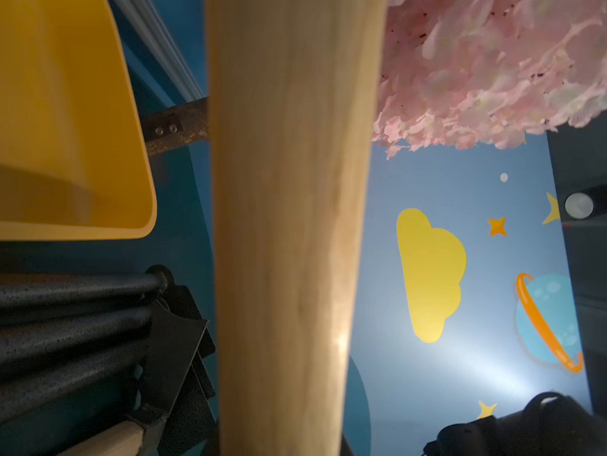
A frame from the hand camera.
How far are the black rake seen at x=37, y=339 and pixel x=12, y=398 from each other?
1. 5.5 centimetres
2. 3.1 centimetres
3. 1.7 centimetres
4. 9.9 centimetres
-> 2. 3.1 centimetres
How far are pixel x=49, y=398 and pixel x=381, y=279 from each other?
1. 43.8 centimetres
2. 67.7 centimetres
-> 2. 67.7 centimetres
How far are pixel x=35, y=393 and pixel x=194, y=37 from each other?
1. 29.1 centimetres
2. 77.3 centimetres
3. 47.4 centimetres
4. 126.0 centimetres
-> 3. 47.4 centimetres
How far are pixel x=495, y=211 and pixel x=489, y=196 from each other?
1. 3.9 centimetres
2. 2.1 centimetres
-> 1. 3.9 centimetres
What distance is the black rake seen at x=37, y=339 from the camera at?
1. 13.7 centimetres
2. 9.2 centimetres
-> 1. 13.7 centimetres
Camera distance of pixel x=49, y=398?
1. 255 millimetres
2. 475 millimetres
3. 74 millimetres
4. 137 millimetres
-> 4. 137 millimetres
